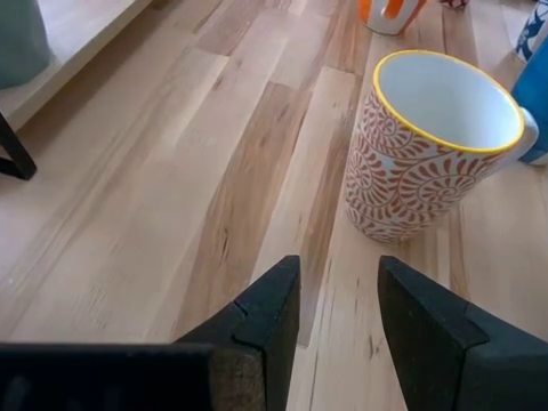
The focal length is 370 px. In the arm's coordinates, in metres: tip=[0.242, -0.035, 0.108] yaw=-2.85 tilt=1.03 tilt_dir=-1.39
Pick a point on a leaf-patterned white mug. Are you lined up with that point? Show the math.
Leaf-patterned white mug: at (434, 148)
Where the gripper would land if it went straight down: (289, 379)
Error right in the picture ≈ 0.054 m
Error up in the picture ≈ 0.082 m
Picture right, in the arm's axes = (cos(yaw), sin(yaw)) = (cos(-2.85), sin(-2.85)) = (-0.958, -0.287)
Picture up, in the arm's axes = (-sin(yaw), cos(yaw)) = (0.287, -0.958)
Move = error right * picture right + error up * picture up = 0.054 * (-0.958, -0.287) + 0.082 * (0.287, -0.958) = (-0.028, -0.094) m
New position = tip + move = (0.242, -0.035) + (-0.028, -0.094) = (0.214, -0.129) m
Distance to move = sqrt((-0.028)^2 + (-0.094)^2) = 0.098 m
Lined up (within 0.02 m)? 0.098 >= 0.02, so no
